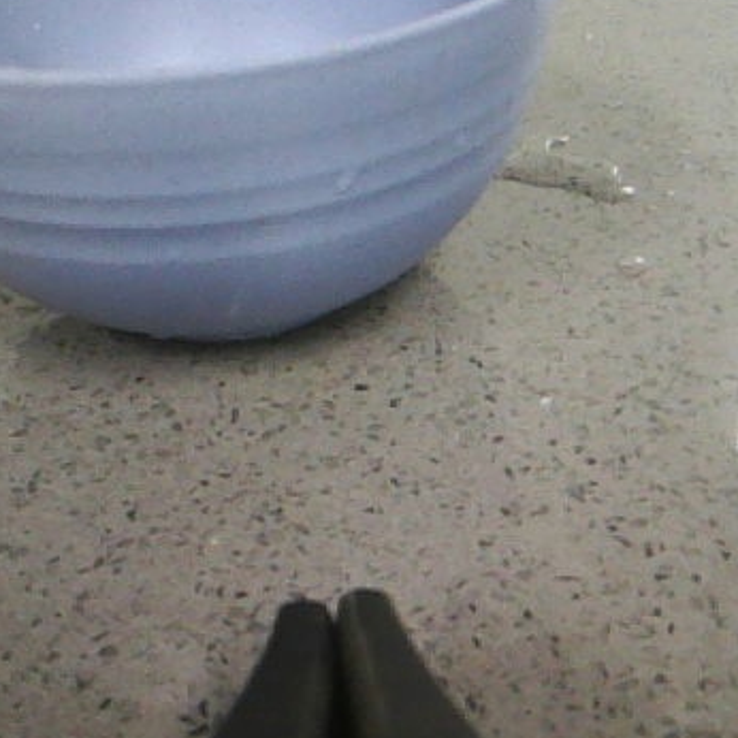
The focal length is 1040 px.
To center the gripper on the light blue bowl at (x=186, y=114), go left or right?
left

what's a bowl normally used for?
It's used for holding or serving food.

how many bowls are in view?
just one

How far does the hand need to go straight ahead to be even with the light blue bowl at (x=186, y=114)? (in centimeters) No need to be exact.
roughly 6 centimeters

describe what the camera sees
A light blue-purple bowl with ridges around its side sits on a beige speckled surface, with dark gripper tips at the bottom of the frame.

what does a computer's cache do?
It keeps frequently used data close at hand so it can be accessed faster.

